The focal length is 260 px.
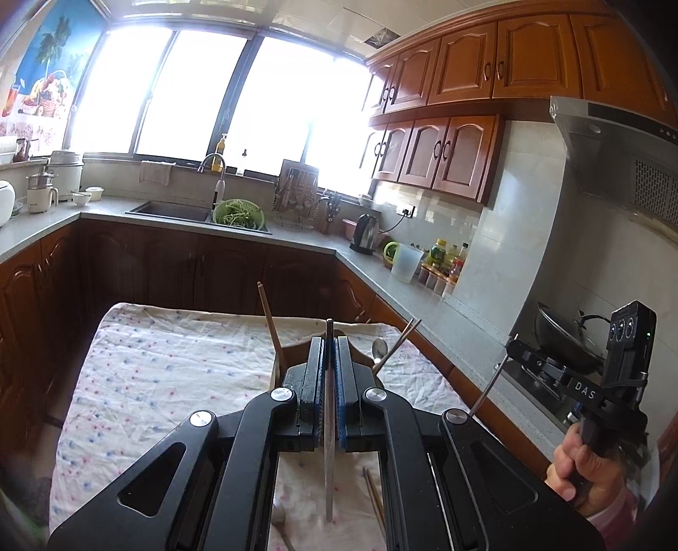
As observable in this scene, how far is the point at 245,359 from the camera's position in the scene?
1.628 feet

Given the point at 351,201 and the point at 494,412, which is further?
the point at 351,201

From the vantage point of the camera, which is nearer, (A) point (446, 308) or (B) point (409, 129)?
(A) point (446, 308)

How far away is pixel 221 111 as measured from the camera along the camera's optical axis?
1507 millimetres

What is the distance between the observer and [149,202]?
1.330 meters

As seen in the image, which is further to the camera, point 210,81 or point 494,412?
point 210,81

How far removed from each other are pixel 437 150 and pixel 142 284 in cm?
165.8

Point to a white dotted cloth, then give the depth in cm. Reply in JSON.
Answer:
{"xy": [169, 373], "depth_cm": 38.5}

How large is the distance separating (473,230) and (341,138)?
1.300m

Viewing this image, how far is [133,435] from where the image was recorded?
24.2cm

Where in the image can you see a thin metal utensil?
(329, 466)

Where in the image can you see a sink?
[169,210]

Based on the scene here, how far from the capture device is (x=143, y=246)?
104.7cm

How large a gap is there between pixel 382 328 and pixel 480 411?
381 mm

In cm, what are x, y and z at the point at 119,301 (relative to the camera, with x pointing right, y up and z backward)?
(-112.1, -12.9, -109.0)

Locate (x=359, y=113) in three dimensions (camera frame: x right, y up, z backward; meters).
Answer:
(0.253, 1.241, -1.685)

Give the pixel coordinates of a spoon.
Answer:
[379,349]

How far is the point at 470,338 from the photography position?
76.9 centimetres

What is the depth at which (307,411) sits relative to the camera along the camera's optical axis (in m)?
0.075

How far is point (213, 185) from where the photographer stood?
153.0 centimetres

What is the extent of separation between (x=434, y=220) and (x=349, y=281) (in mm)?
710
